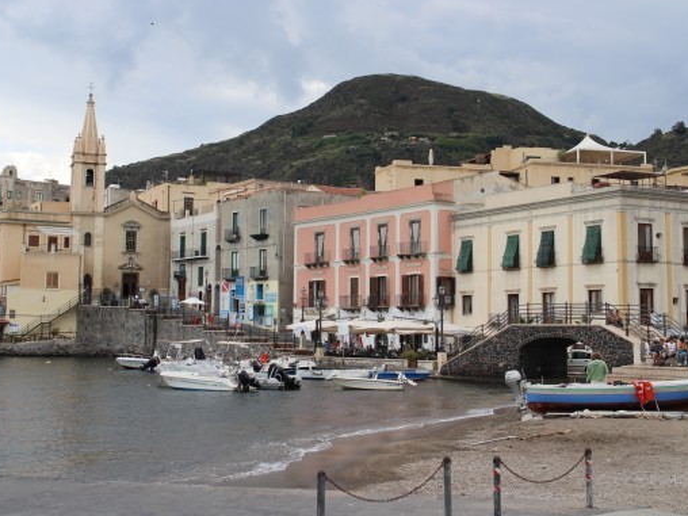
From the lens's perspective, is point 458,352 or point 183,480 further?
point 458,352

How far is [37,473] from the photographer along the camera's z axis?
20.8m

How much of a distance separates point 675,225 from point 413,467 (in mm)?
31779

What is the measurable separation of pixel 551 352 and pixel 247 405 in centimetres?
1835

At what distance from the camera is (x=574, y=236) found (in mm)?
48814

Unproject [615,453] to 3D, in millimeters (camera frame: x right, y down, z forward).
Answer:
(5721, 4111, 21193)

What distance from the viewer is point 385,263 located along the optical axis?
2311 inches

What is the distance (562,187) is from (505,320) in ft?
24.1

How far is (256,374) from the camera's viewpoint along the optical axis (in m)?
45.0

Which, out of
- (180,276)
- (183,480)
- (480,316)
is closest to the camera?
(183,480)

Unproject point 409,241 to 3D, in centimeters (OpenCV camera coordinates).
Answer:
(376, -93, 5701)

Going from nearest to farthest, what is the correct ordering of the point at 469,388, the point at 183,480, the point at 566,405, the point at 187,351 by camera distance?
1. the point at 183,480
2. the point at 566,405
3. the point at 469,388
4. the point at 187,351

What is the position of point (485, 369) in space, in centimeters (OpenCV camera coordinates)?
(680, 534, 4804)

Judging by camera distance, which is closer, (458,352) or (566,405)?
(566,405)

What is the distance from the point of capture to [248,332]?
216ft

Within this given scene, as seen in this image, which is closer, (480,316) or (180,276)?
(480,316)

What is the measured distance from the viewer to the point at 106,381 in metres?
50.4

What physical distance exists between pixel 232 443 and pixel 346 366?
26.2 meters

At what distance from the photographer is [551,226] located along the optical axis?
50.0 m

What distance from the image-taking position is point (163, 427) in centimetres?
3032

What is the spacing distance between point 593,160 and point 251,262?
25.8m

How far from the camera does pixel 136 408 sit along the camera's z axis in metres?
36.4

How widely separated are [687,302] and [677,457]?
29.5 meters
